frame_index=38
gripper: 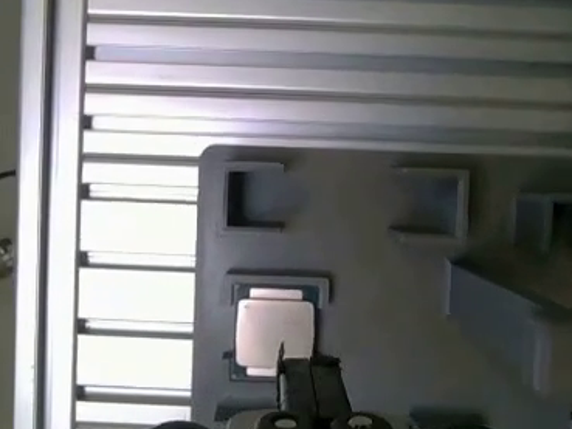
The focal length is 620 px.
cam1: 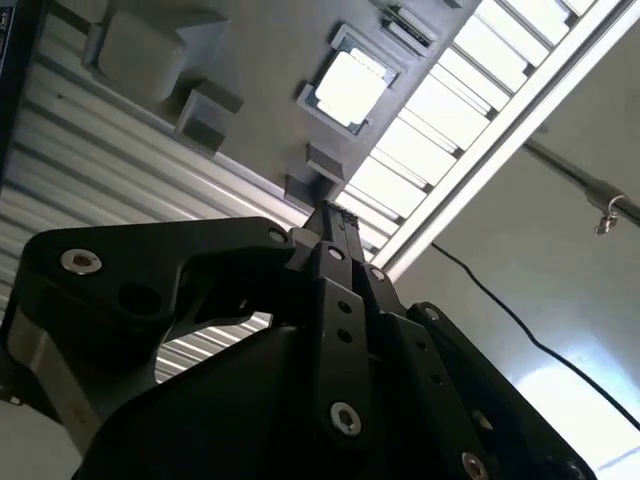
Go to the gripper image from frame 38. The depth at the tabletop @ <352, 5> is 0.346 metres.
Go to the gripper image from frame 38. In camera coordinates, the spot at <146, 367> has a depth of 0.358 metres.
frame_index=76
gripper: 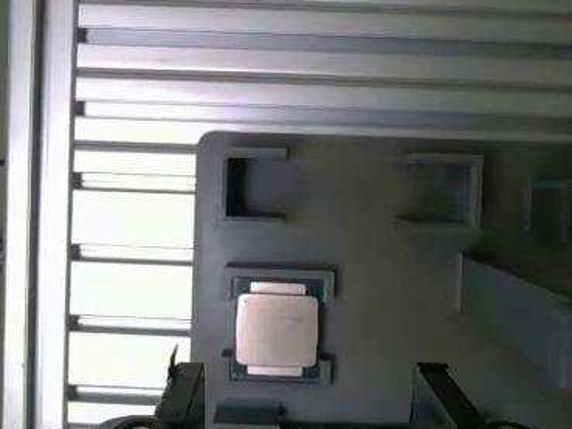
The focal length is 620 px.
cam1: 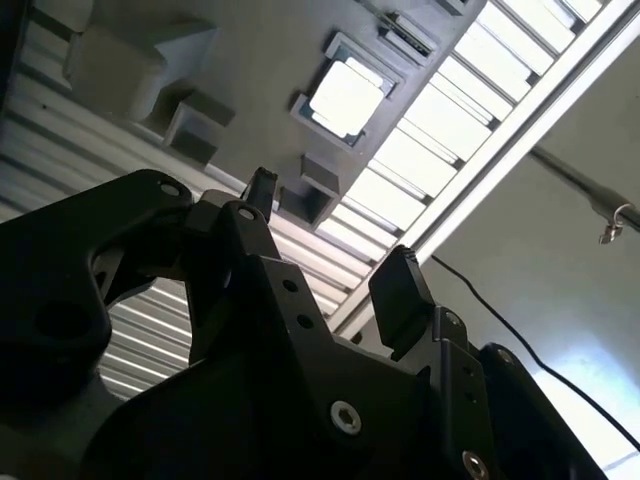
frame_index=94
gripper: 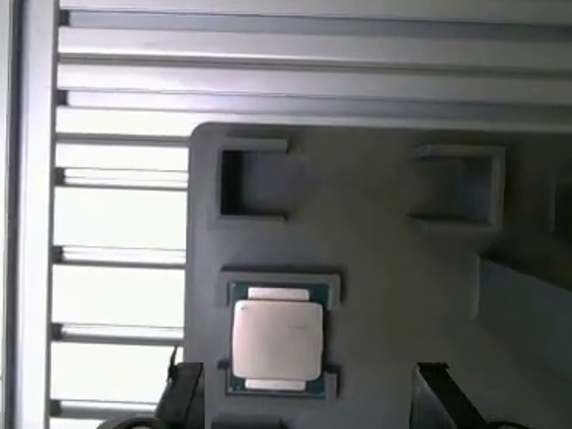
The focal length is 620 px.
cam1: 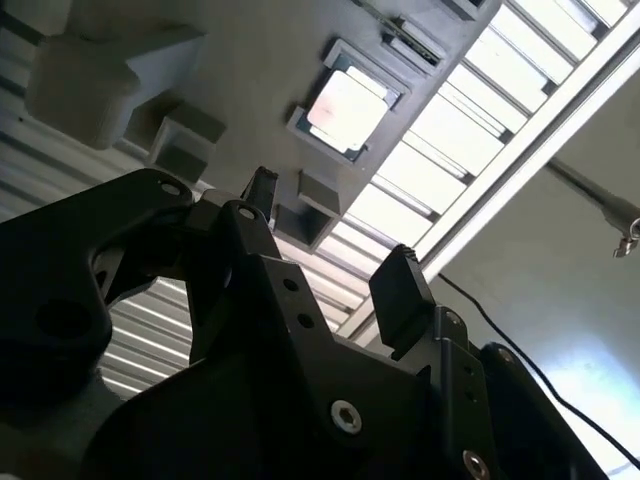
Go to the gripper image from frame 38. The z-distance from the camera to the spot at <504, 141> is 0.353 metres.
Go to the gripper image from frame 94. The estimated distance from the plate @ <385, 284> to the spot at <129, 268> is 0.128 metres.
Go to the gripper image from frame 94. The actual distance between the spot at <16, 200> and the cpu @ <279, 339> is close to 0.150 metres.
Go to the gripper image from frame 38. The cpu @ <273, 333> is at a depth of 0.335 metres.
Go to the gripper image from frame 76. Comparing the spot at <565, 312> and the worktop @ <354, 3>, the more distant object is the worktop @ <354, 3>.
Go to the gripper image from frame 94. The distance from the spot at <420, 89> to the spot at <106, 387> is 0.219 metres.
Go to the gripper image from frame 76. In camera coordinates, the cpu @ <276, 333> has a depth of 0.318 metres.
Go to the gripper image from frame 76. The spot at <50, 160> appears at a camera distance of 0.330 metres.
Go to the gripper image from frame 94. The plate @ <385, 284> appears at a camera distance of 0.304 metres.
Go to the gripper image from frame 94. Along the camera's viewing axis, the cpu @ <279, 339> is 0.289 metres out.
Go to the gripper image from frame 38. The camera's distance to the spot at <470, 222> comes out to 0.349 metres.
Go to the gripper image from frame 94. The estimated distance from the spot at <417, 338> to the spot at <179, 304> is 0.120 metres.
